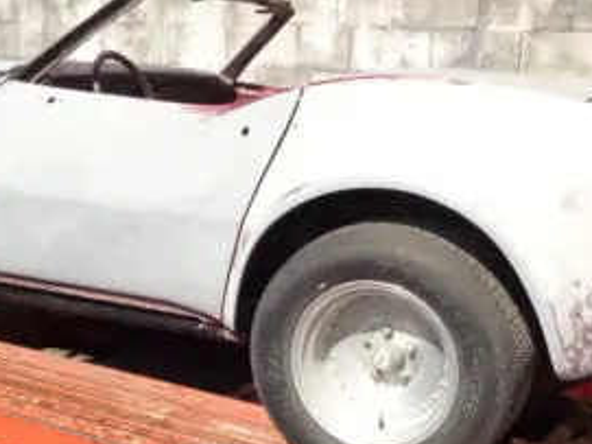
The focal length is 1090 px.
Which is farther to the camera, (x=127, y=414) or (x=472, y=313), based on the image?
(x=127, y=414)

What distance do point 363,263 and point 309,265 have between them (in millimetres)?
167

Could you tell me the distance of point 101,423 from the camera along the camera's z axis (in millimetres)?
3379

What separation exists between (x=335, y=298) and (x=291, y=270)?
0.14m

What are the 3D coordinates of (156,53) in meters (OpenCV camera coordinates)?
(-0.78, -0.93, 6.12)

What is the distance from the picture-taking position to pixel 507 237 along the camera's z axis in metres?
2.71

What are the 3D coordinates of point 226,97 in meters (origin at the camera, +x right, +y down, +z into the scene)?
(-0.29, -0.50, 4.46)

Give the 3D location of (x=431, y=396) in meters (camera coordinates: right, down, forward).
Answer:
(0.37, 0.48, 2.99)

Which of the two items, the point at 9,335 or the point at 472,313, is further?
the point at 9,335

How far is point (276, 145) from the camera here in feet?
10.1

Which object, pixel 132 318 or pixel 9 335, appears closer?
pixel 132 318

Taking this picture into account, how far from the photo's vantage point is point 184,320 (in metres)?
3.37

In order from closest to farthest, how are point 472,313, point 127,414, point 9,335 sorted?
point 472,313 → point 127,414 → point 9,335

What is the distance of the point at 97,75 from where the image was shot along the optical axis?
410 centimetres

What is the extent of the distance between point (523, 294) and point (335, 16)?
2.95 metres

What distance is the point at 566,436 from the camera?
138 inches

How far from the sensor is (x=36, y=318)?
4736 millimetres

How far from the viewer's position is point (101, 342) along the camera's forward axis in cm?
471

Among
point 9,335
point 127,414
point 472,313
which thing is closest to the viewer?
point 472,313

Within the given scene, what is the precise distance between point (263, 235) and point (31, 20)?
3872 mm

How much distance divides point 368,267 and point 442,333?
259 mm

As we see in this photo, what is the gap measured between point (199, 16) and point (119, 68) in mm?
1561

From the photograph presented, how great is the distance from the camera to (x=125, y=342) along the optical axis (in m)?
4.76
